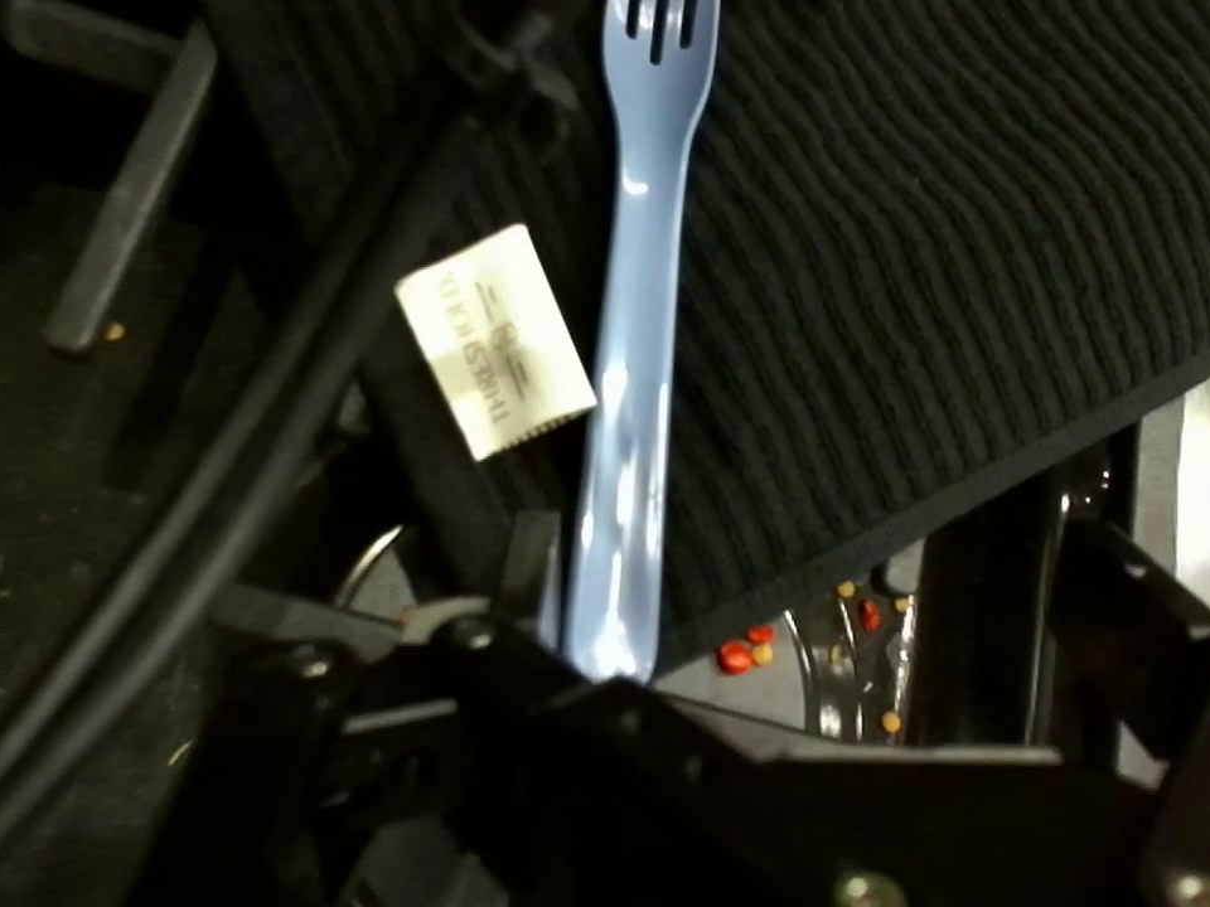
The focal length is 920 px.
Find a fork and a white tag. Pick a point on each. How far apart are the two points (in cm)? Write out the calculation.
Fork: at (616, 549), depth ≈ 17.8 cm
White tag: at (475, 300), depth ≈ 18.7 cm
Difference across the image ≈ 5.7 cm
Depth difference = 18.7 − 17.8 = 0.9 cm
Total distance = √(difference across the image² + depth difference²) = √(5.7² + 0.9²) = 5.8 cm
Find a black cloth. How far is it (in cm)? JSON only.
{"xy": [1030, 197], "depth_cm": 22.0}
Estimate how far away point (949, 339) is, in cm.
20.8
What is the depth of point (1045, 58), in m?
0.239
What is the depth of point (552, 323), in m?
0.185
